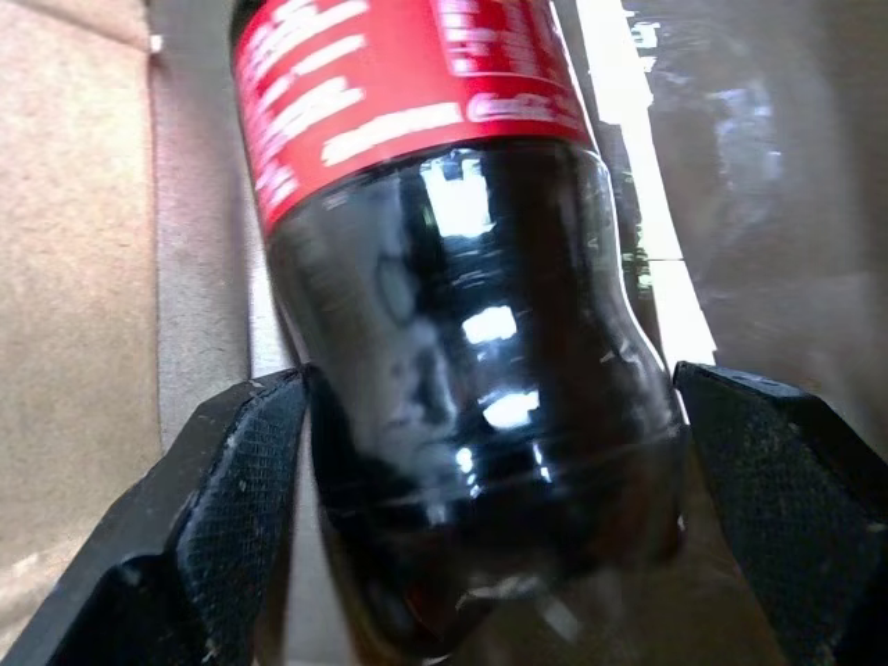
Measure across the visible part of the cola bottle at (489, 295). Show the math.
Actual size ≈ 5.8 cm
Opposite edges: (297, 337), (619, 268)
Apparent size = √((619 − 297)² + (337 − 268)²) = 329 px
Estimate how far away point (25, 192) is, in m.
0.10
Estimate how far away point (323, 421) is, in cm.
9.4
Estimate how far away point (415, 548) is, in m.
0.08
